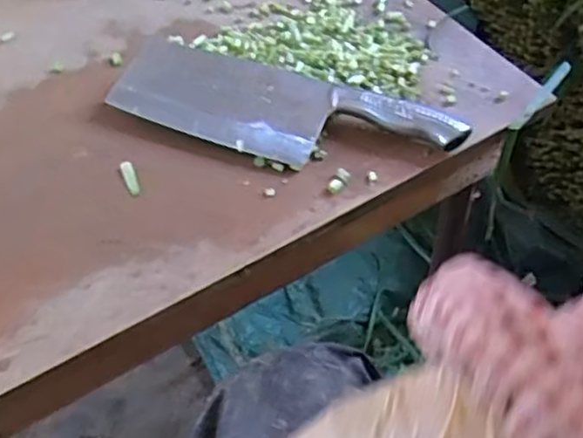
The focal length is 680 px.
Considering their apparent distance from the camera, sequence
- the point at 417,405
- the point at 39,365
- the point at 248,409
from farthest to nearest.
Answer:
the point at 39,365 → the point at 248,409 → the point at 417,405

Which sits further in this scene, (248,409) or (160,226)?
(160,226)

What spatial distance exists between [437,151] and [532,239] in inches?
12.41

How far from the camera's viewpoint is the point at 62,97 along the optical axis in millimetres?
596

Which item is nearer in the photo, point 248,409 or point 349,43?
point 248,409

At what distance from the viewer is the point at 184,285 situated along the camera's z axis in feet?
1.575

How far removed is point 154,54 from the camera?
1.970 ft

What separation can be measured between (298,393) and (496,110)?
306 millimetres

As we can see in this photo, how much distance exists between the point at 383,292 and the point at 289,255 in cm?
39.8

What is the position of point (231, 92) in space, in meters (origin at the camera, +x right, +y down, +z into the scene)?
(-0.050, -0.105, 0.568)

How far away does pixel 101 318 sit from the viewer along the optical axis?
467 mm

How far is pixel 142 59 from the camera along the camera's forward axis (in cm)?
59.6

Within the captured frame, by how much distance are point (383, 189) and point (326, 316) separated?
37.9 cm

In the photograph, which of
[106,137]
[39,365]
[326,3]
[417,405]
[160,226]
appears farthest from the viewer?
[326,3]

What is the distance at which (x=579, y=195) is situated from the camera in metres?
0.849

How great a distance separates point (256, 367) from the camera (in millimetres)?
434

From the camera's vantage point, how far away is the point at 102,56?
0.632 meters

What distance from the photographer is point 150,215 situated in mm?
518

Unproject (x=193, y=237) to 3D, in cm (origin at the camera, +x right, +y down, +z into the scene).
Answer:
(-7.3, 1.4, 50.9)

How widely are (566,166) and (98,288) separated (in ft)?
2.080

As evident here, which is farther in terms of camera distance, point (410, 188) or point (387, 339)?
point (387, 339)

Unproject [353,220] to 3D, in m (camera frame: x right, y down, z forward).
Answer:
(0.049, 0.001, 0.536)
